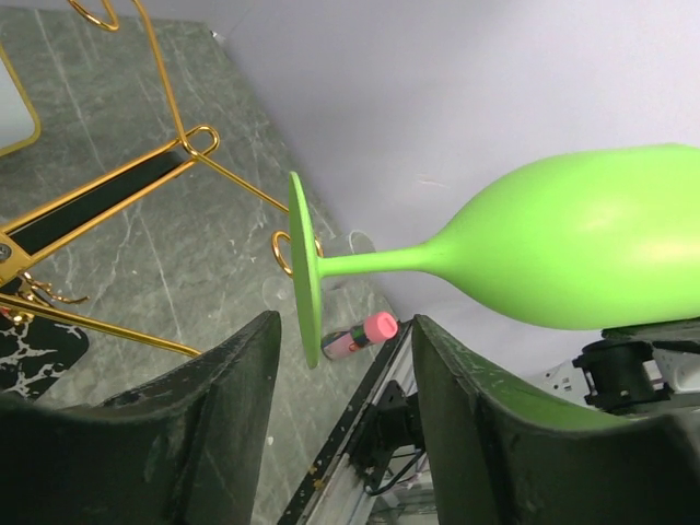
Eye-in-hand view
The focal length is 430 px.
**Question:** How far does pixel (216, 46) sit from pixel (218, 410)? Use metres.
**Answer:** 0.884 meters

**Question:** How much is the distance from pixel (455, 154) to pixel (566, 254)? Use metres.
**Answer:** 0.662 meters

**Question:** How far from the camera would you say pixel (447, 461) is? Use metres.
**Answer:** 0.089 meters

